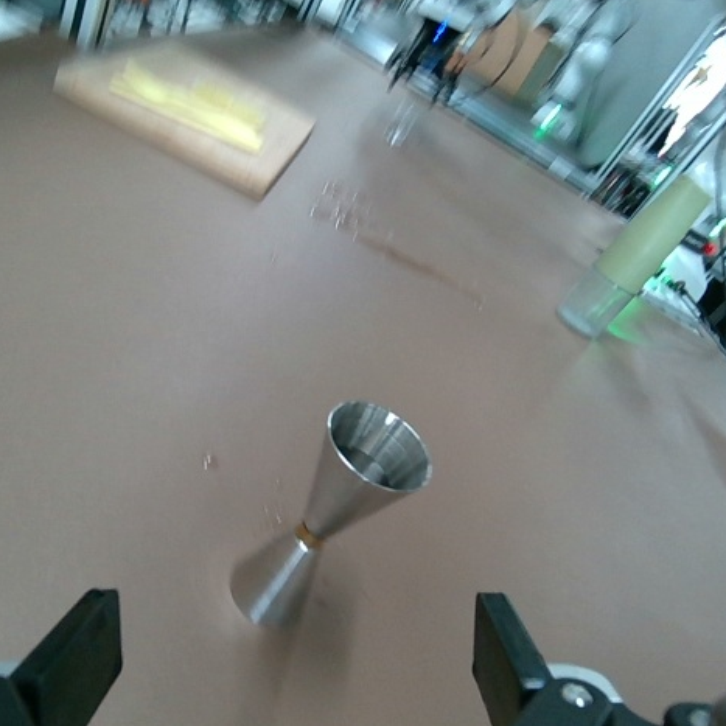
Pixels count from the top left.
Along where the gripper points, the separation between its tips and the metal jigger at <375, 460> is 105 millimetres.
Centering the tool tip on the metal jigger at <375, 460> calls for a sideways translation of 27 millimetres to the right.
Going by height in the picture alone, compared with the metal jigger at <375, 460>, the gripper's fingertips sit lower.
